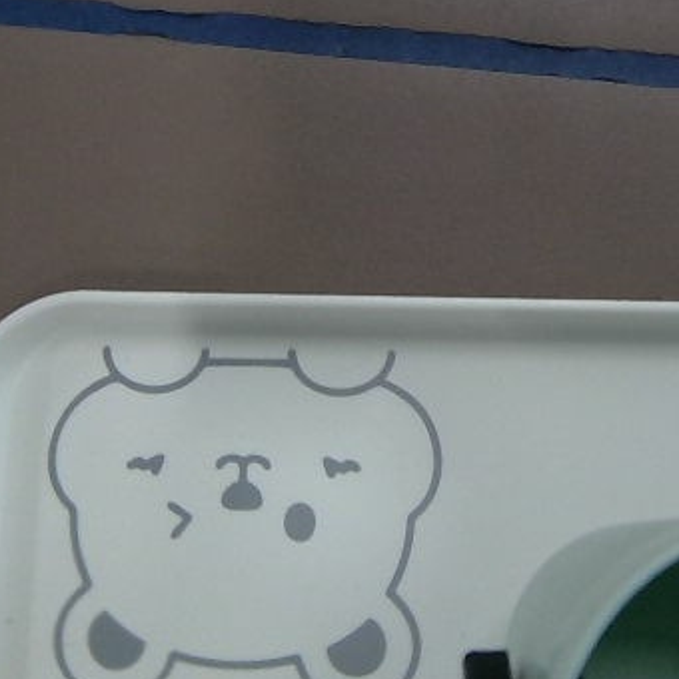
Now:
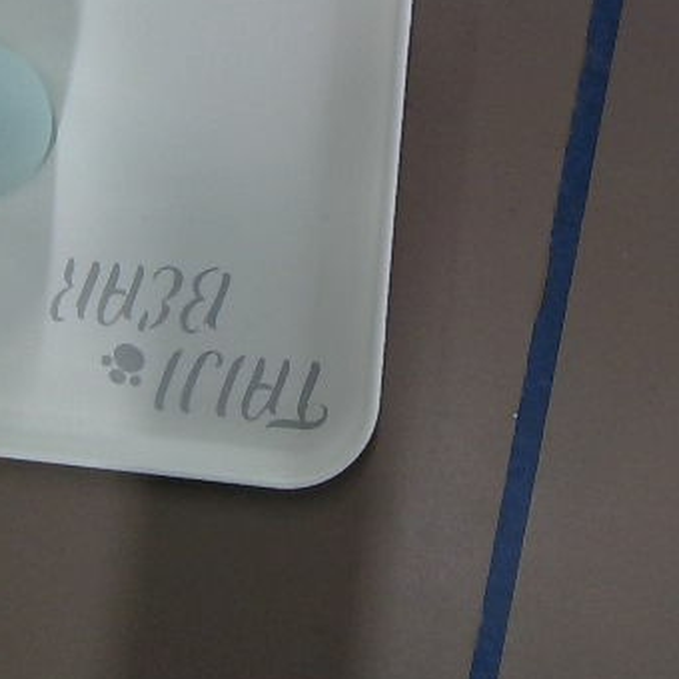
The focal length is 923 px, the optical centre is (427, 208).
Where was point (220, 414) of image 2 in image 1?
out of view
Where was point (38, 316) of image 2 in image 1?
out of view
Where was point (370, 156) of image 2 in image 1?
out of view
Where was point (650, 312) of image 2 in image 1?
out of view
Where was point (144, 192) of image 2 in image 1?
out of view
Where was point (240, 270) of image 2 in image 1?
out of view
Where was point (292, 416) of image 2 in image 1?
out of view
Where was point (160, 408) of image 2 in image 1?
out of view
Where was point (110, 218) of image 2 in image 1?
out of view
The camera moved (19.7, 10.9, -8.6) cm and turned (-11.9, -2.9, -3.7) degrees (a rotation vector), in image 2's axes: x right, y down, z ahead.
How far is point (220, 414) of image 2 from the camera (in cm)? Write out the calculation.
Same point in image 1: out of view, so can't triangulate
Depth ≈ 33.3 cm
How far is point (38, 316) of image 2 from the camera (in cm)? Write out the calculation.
Same point in image 1: out of view, so can't triangulate
Depth ≈ 33.6 cm
